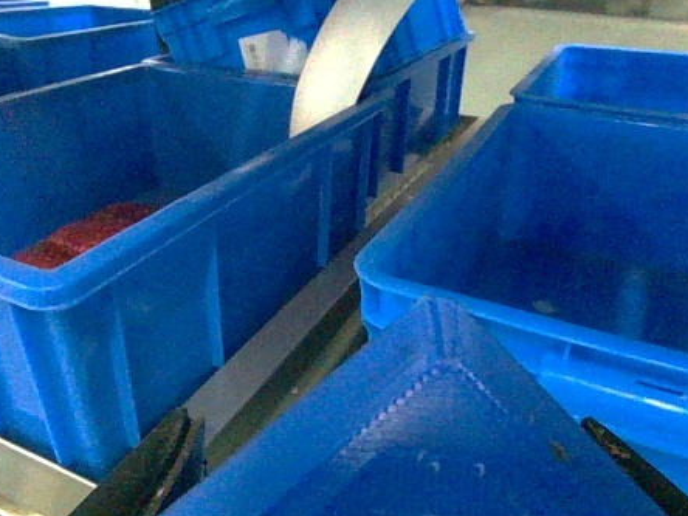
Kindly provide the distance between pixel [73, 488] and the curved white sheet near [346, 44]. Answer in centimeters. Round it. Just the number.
50
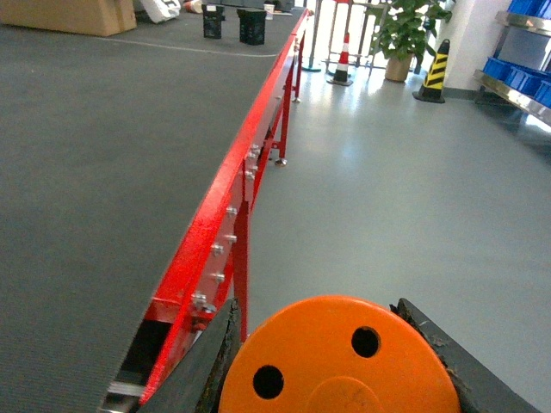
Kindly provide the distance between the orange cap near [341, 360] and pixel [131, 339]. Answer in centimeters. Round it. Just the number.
31
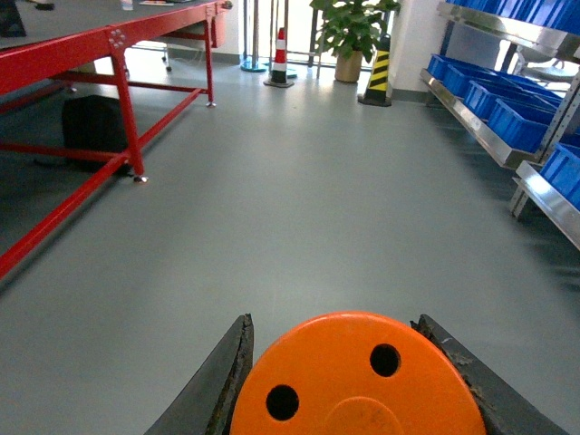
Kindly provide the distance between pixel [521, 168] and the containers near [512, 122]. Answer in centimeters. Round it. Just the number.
37
